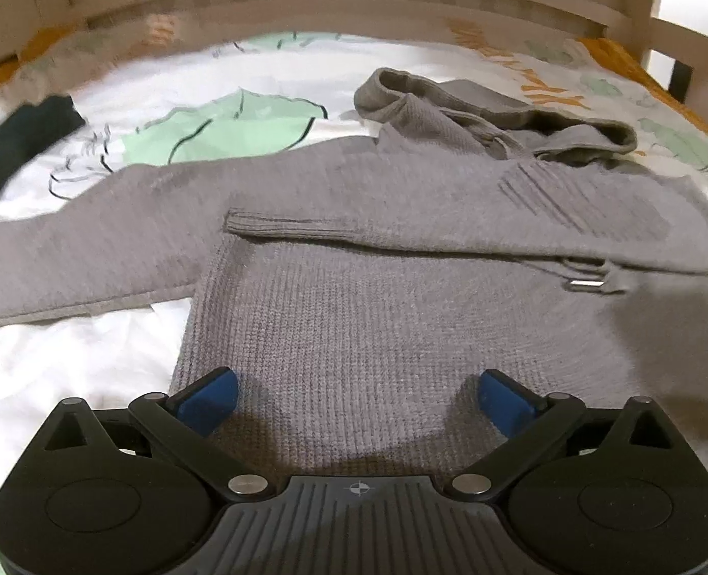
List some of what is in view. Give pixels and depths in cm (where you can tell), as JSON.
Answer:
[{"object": "dark green garment", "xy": [1, 145]}, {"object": "grey knitted hoodie", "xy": [363, 313], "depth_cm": 14.8}, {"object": "white sheet", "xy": [209, 79], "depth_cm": 45.1}]

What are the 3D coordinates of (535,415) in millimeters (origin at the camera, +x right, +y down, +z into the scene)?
(47, 33, 86)

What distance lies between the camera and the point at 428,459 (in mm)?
109

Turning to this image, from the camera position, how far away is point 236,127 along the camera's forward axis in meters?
0.305

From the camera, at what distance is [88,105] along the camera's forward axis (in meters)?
0.411

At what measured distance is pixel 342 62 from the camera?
49.2 cm

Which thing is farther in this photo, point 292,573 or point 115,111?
point 115,111

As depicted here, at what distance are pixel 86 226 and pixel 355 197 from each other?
0.158 m

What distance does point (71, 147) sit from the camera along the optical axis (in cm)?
29.8

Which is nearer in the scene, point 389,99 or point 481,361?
point 481,361

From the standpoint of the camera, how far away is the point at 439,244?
0.175 meters

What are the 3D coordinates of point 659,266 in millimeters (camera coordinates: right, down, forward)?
(185, -12, 173)

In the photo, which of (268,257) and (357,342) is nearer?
(357,342)

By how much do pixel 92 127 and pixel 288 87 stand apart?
0.255m

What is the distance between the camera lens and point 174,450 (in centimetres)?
6.7

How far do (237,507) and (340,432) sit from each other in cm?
6.3

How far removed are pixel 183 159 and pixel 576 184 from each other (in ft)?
0.960

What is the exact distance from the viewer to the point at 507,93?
17.50 inches
